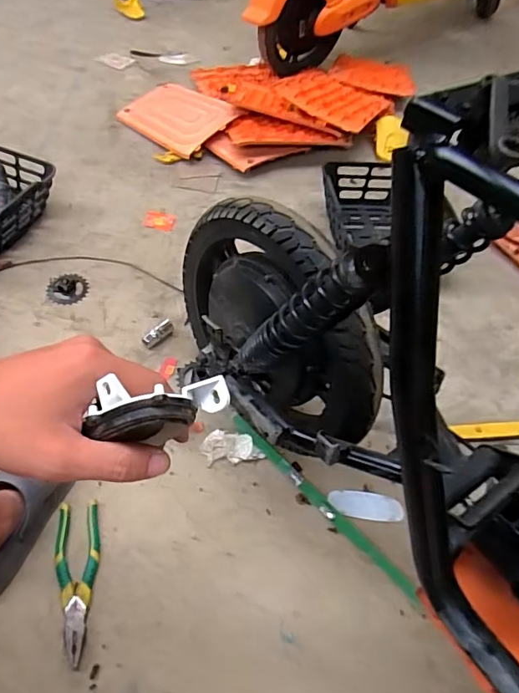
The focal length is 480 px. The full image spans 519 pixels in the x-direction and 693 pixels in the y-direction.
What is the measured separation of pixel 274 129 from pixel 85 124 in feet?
1.888

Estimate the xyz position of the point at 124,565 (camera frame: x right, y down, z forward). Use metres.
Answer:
(-0.199, 0.311, 0.698)

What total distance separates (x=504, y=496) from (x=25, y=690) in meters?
0.598

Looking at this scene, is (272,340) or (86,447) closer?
(86,447)

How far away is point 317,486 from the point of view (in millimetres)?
822

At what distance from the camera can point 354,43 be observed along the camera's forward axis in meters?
2.101

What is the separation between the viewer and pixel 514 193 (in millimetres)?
288

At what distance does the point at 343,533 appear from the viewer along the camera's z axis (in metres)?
0.778

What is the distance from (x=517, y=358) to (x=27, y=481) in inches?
36.67

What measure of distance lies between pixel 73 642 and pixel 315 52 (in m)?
1.775

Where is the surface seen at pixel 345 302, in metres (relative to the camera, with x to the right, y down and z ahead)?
(0.070, -0.040, 0.425)

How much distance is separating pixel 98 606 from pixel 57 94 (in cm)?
143.1

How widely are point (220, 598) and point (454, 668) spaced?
1.013ft

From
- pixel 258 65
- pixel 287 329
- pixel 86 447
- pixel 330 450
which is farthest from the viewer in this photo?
pixel 258 65

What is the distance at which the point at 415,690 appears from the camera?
2.256 feet

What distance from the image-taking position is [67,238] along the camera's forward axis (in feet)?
3.463

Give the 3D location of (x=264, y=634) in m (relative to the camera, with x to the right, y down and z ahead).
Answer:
(-0.001, 0.378, 0.687)

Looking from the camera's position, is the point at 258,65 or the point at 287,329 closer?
the point at 287,329

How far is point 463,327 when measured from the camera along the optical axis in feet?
3.578

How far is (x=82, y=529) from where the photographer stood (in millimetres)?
705

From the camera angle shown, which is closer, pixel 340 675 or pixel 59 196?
pixel 340 675

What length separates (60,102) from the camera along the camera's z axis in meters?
1.386

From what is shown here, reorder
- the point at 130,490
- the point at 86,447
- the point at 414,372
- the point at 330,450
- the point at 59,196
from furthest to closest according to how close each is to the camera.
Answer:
1. the point at 59,196
2. the point at 130,490
3. the point at 330,450
4. the point at 414,372
5. the point at 86,447
